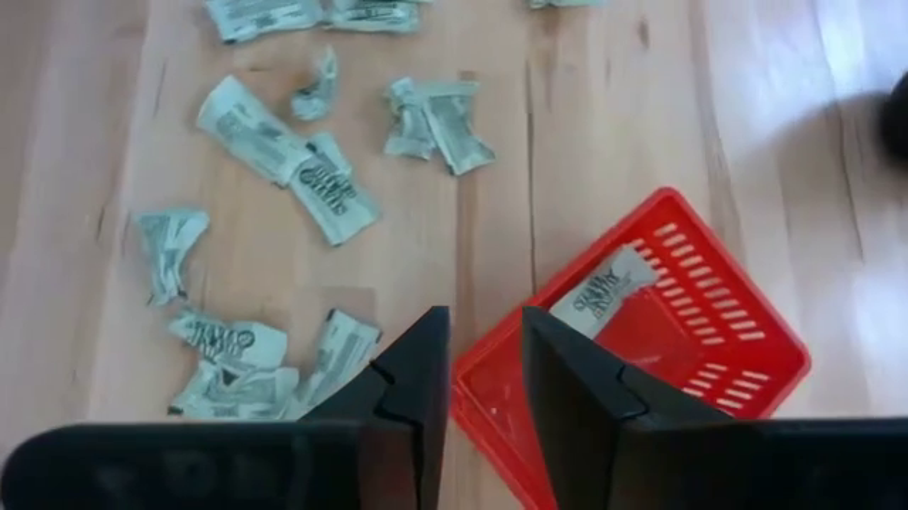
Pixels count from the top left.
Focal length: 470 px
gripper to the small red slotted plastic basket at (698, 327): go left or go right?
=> right
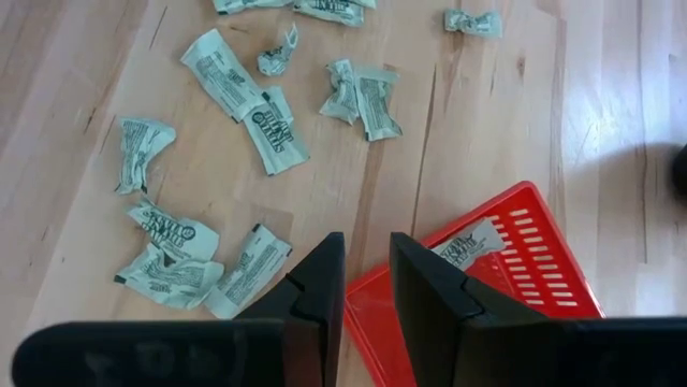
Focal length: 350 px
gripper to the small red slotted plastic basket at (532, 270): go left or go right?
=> right
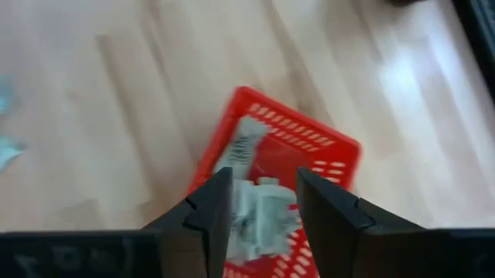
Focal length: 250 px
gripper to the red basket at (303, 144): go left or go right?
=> right
